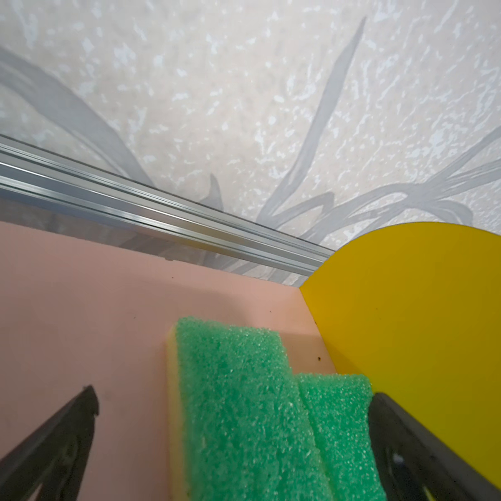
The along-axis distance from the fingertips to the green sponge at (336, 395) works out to 4.8 cm.
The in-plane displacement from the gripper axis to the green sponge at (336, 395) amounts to 6.3 cm to the right and 5.6 cm down.
